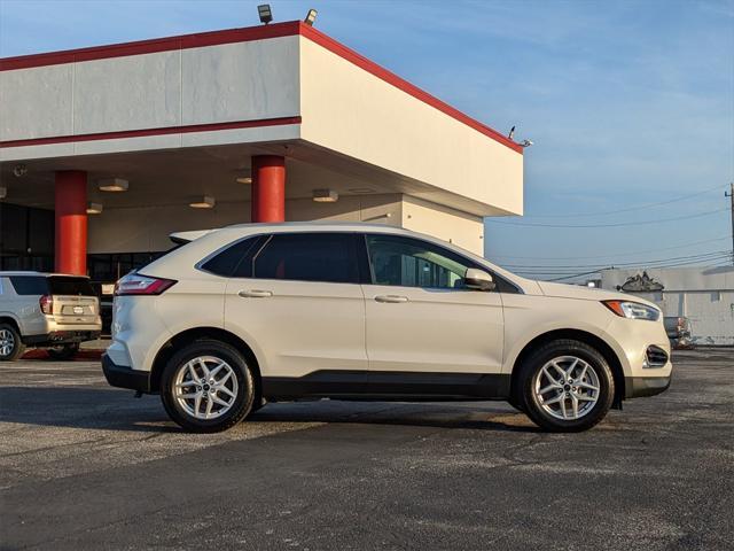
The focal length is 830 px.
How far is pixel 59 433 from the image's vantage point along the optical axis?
24.5ft

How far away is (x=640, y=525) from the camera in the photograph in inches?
175

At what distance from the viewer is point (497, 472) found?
5719mm

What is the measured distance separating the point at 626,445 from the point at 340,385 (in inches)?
95.6

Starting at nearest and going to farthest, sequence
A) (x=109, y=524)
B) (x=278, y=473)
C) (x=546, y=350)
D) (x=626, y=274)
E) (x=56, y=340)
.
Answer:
(x=109, y=524) < (x=278, y=473) < (x=546, y=350) < (x=56, y=340) < (x=626, y=274)

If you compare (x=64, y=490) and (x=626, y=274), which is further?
(x=626, y=274)

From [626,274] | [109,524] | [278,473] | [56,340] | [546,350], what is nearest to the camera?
[109,524]

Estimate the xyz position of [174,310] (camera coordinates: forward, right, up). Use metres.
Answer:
(7.36, -1.70, -0.31)

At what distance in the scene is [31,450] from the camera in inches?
261

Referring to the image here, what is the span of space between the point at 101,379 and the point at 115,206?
18.4 meters

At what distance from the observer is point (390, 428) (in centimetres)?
768

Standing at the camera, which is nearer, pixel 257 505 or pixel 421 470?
pixel 257 505

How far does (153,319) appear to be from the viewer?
24.2 feet

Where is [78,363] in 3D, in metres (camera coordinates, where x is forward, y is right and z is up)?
(17.53, -6.09, -1.85)

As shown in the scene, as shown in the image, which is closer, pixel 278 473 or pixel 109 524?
pixel 109 524

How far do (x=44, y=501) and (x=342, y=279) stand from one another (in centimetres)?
322

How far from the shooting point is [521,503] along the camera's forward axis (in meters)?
4.88

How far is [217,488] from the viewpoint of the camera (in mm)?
5273

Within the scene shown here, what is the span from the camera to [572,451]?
21.2ft

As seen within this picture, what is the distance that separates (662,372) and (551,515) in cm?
318

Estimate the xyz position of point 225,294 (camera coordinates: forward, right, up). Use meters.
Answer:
(7.37, -1.26, -0.17)

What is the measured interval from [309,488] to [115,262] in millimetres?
27044

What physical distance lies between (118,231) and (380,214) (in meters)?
10.5
